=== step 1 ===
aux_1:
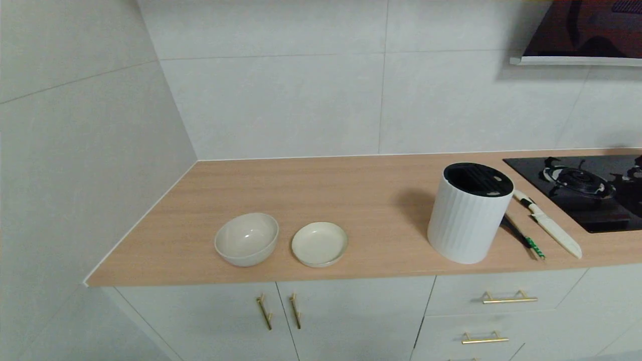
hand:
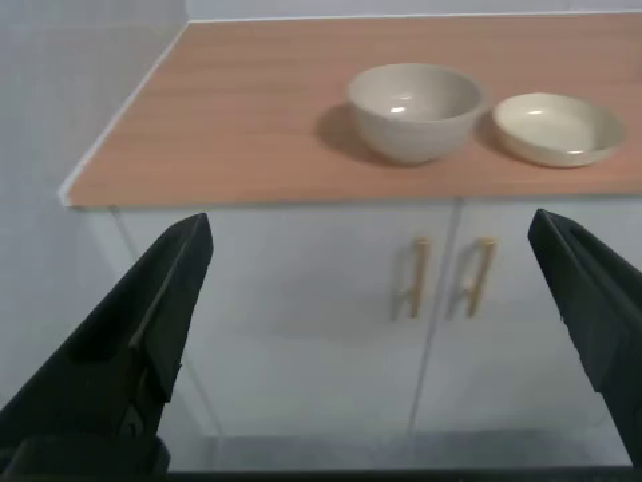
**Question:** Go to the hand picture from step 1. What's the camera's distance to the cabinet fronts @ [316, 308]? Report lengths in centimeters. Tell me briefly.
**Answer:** It's about 57.7 centimetres away.

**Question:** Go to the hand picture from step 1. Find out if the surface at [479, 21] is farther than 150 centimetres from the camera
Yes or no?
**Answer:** no

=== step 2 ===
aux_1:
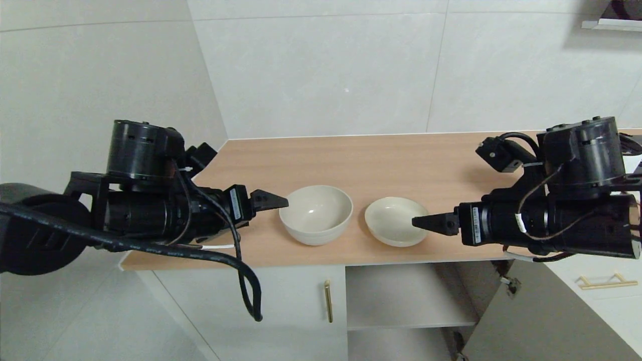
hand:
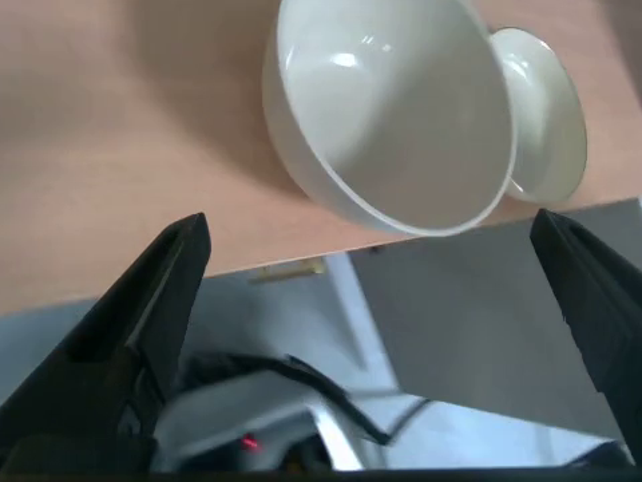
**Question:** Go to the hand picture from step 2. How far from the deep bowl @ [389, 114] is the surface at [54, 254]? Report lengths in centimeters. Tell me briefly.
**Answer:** Somewhere around 19.4 centimetres.

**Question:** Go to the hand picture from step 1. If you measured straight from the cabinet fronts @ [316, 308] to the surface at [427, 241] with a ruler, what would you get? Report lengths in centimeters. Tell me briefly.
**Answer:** It comes to 17.9 centimetres.

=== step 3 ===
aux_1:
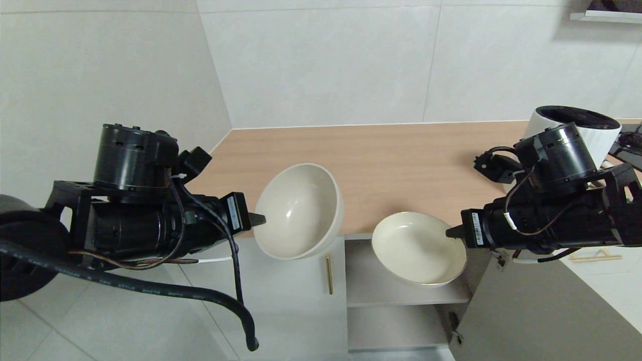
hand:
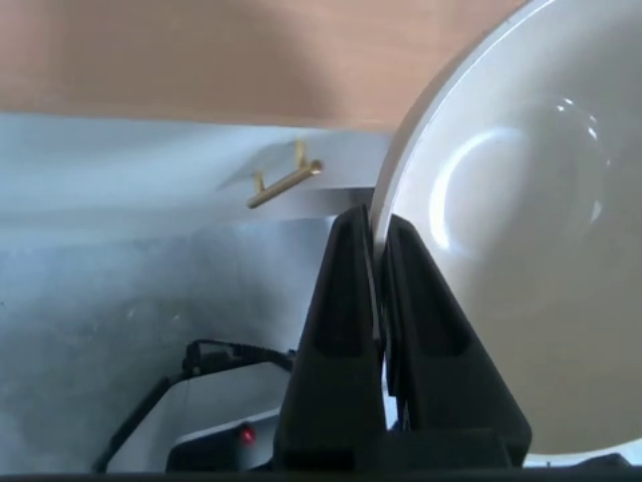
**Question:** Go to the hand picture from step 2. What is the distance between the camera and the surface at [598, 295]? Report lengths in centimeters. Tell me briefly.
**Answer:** About 9.4 centimetres from the camera.

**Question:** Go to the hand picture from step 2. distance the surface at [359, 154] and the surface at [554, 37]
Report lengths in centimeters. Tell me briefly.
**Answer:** It comes to 27.4 centimetres.

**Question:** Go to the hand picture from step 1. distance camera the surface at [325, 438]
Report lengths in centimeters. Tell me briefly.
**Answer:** It's 97.5 centimetres away.

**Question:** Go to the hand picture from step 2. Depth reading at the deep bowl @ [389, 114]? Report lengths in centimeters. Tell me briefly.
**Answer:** 26.9 centimetres from the camera.

